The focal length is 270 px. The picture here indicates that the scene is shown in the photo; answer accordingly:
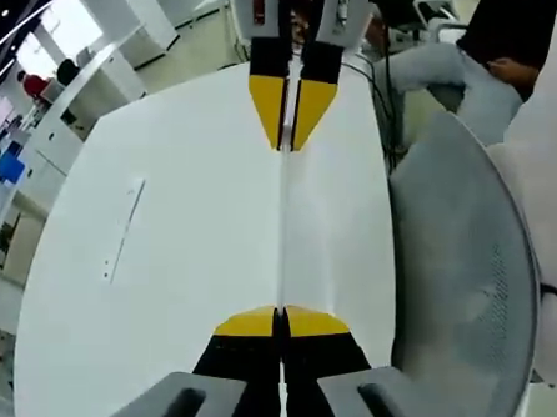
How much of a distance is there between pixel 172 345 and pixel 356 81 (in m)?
0.670

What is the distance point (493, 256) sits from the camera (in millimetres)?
208

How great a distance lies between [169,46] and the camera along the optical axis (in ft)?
11.294

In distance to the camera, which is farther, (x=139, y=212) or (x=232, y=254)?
(x=139, y=212)

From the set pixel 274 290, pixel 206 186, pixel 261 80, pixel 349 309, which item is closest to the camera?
pixel 261 80

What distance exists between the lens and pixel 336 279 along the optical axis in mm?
368

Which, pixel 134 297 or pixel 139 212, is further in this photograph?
pixel 139 212

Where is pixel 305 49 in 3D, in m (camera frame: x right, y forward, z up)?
(0.016, 0.130, 0.090)

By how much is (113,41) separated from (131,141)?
3641 mm

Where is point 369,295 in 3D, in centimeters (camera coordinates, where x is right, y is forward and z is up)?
(12.5, 34.1, -12.3)

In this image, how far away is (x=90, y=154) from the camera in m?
0.874

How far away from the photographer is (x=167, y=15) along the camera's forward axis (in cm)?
358.9

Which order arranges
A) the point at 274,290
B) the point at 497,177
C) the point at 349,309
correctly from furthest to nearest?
the point at 274,290
the point at 349,309
the point at 497,177

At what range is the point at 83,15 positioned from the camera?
286.1 cm

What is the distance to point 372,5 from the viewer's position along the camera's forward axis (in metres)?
0.107

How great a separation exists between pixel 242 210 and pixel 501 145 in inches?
16.89

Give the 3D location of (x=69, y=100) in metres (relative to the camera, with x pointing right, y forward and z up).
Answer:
(-2.087, 1.845, 1.011)

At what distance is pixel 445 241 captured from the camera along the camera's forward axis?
284mm

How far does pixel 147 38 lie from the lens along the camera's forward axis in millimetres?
3003

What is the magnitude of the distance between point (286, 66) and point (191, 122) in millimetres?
619

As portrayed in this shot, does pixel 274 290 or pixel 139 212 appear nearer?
pixel 274 290

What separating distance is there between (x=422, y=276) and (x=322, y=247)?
0.516 feet

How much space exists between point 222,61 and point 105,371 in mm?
2810
